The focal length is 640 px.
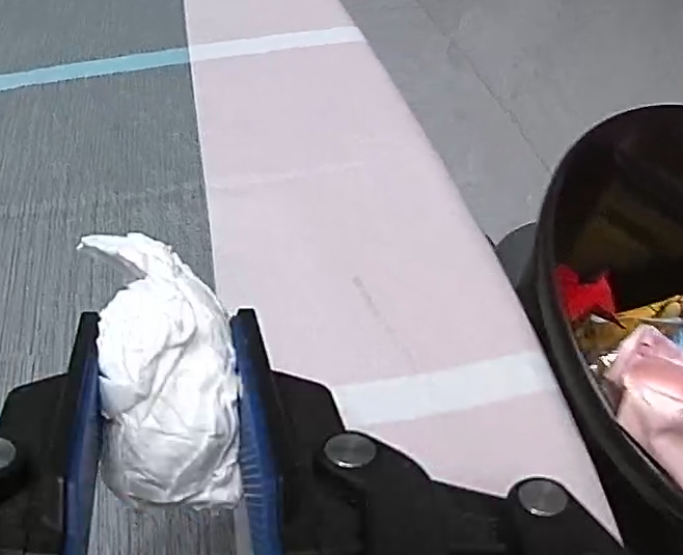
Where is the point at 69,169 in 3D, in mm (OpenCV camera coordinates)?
(-121, -47, 264)

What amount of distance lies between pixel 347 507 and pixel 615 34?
4.034 feet

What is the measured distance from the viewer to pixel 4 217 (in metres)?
0.246

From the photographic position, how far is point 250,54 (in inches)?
12.50

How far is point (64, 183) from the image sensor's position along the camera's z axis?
0.259m

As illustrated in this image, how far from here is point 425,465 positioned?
0.637ft

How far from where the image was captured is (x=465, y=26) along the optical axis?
3.523 feet

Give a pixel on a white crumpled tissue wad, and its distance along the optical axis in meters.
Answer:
[168, 389], 0.103 meters

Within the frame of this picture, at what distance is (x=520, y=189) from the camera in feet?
2.766

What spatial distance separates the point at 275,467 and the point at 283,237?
0.169 m

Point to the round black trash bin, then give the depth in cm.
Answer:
[651,161], 29.1 cm

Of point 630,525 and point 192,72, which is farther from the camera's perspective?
point 192,72

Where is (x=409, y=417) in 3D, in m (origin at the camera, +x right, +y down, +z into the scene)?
(0.023, 0.045, 0.204)

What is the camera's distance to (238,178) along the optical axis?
0.263 meters

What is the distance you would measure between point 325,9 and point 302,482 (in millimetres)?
319

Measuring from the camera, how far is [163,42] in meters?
0.324

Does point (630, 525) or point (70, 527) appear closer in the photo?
point (70, 527)

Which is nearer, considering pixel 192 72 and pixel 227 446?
pixel 227 446

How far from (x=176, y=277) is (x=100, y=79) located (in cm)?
23.4
